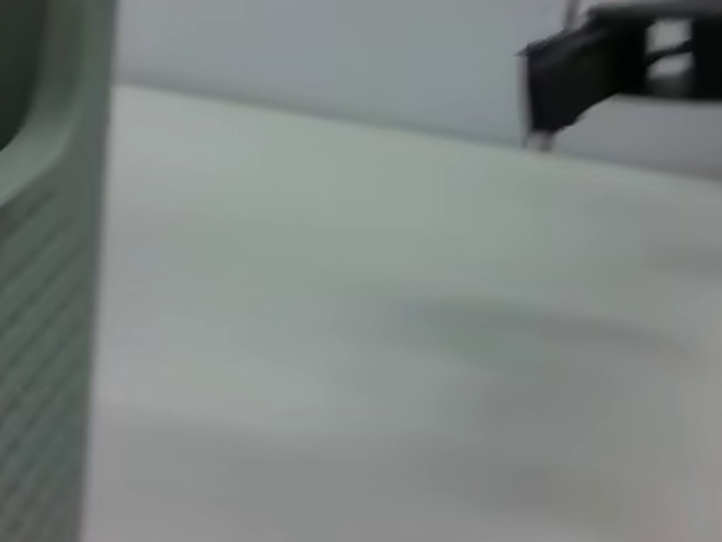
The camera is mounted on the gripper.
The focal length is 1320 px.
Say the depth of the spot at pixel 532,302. 0.620m.
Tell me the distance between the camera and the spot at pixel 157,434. The camera is 0.466m from the spot at pixel 157,434.
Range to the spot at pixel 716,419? 0.534m or so.
